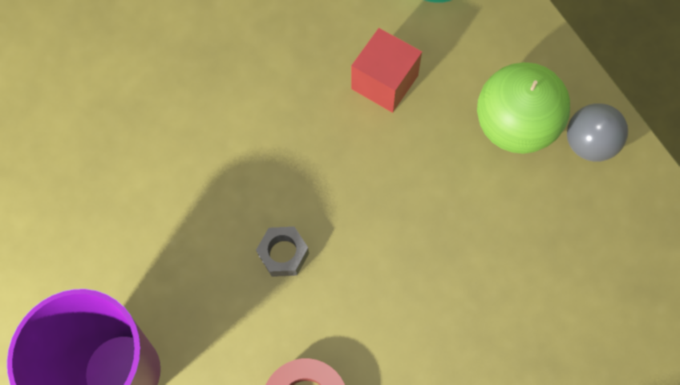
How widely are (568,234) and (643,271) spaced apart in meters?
0.06

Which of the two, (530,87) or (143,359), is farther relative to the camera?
(530,87)

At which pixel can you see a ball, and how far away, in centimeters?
[597,132], 53.8 centimeters

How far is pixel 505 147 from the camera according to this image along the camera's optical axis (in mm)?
551

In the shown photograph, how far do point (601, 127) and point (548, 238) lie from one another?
0.287 feet

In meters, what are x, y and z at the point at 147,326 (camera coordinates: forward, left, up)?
(0.540, 0.136, -0.095)

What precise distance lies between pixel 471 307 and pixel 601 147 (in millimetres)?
146

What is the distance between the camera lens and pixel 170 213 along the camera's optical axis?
0.57m

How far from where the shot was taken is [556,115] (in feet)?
1.74

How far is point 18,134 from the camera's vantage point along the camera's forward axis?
0.59m

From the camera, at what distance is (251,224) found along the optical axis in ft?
1.85

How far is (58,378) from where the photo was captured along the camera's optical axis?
487 mm

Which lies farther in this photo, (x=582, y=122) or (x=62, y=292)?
(x=582, y=122)

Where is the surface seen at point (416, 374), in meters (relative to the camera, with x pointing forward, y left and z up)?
(0.525, -0.053, -0.126)

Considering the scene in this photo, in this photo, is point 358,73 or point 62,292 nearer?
point 62,292

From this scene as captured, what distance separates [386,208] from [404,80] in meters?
0.10

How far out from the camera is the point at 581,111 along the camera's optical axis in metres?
0.55

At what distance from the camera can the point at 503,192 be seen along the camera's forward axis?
56.7 centimetres
